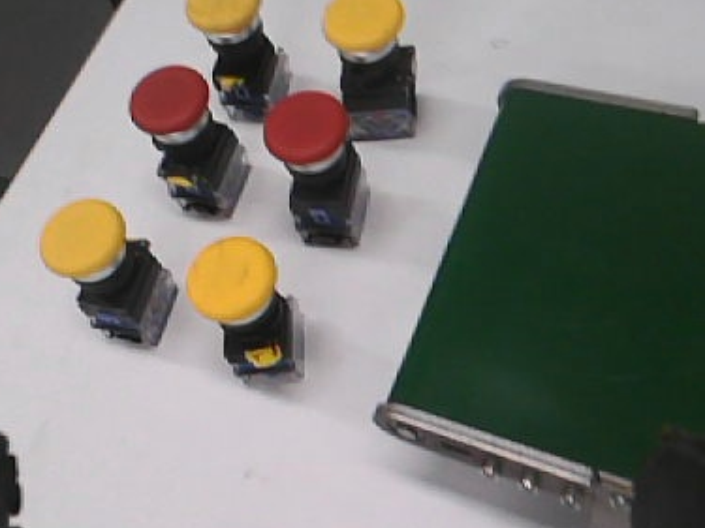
the surface at column 564, row 68 depth estimate: 48.6 cm.
the green belt at column 690, row 288 camera distance: 34.1 cm.
camera-to-surface at column 203, row 329 distance: 44.9 cm.
viewer distance to the surface at column 202, row 433: 42.2 cm.
the surface at column 407, row 483 z-depth: 39.3 cm.
lens-to-surface at column 318, row 388 distance: 42.2 cm.
deeper of the surface at column 675, row 498 and the surface at column 564, row 153: The surface at column 564, row 153.
